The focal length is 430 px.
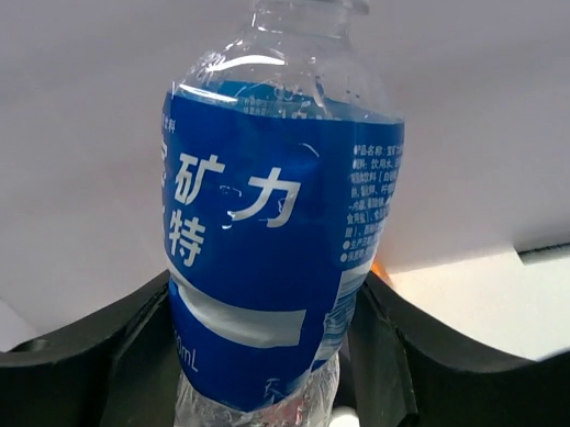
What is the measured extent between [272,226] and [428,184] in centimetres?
64.4

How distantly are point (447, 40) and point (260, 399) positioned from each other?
57.0cm

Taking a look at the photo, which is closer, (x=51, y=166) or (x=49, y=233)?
(x=51, y=166)

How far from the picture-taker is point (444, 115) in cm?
61.6

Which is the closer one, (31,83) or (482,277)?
(31,83)

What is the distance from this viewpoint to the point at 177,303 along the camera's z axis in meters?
0.105

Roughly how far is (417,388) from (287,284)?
36 mm

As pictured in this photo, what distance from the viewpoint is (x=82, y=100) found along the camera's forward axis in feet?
2.081

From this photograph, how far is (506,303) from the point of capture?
674 mm

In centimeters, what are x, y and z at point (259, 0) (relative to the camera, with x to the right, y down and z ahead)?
(-0.6, -4.8, 9.7)

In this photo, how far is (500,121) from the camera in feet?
2.021

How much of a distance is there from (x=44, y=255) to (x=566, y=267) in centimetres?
93.7

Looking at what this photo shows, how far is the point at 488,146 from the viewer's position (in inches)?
25.21

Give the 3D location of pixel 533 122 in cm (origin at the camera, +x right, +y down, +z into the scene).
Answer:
(35.8, -13.1, 61.4)

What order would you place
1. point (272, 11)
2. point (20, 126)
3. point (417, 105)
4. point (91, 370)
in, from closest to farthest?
1. point (91, 370)
2. point (272, 11)
3. point (417, 105)
4. point (20, 126)

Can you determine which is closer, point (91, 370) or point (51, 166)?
point (91, 370)

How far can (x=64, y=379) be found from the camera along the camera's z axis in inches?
2.45

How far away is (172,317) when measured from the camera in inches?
4.44

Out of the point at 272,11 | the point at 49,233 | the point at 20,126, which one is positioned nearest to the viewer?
the point at 272,11

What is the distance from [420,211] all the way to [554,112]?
0.238 meters

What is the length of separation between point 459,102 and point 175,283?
1.952 feet

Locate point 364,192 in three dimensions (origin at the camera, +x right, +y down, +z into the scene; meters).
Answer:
(0.016, -0.004, 0.089)

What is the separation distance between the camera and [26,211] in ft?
2.521
